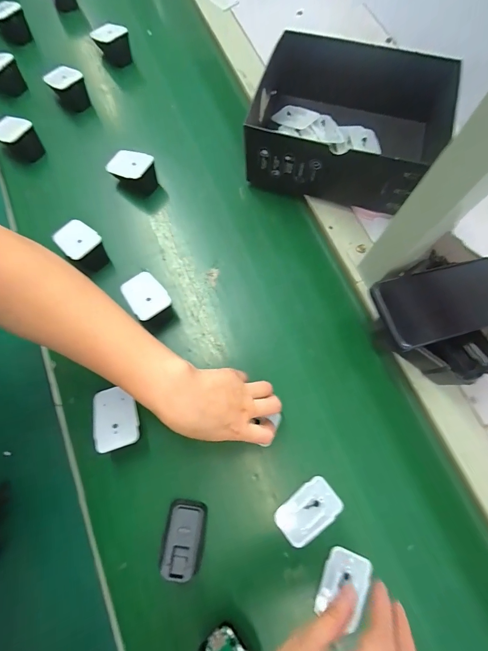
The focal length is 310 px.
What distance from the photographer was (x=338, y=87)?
44.0 cm

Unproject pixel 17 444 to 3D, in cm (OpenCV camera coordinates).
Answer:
(-28.5, 15.0, 39.0)

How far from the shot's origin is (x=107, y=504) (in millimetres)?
415

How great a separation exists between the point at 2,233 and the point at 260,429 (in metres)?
0.284

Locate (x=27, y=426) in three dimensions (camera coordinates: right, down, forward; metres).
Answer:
(-0.274, 0.127, 0.393)

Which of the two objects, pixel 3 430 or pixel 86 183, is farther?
pixel 86 183

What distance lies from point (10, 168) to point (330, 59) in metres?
0.495

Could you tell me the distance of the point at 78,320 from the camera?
248mm

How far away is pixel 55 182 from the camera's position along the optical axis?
0.504 m

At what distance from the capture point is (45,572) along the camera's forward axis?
0.376 meters

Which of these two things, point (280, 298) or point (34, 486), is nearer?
point (34, 486)

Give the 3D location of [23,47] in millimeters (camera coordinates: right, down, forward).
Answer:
(-381, -481, 536)

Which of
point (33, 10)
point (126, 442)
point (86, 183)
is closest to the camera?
point (126, 442)

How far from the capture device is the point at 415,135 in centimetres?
47.0

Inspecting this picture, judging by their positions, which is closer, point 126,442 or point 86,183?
point 126,442

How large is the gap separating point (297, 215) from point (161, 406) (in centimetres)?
34.8

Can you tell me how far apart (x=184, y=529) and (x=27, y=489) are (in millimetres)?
222

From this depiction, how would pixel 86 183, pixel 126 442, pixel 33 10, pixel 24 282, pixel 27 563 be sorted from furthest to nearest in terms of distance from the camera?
1. pixel 33 10
2. pixel 86 183
3. pixel 27 563
4. pixel 126 442
5. pixel 24 282

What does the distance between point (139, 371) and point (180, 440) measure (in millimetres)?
256

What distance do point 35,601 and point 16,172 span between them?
590 millimetres

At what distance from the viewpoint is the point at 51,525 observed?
1.283ft

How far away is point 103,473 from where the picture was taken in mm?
423

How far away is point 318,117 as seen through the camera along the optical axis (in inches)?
18.46
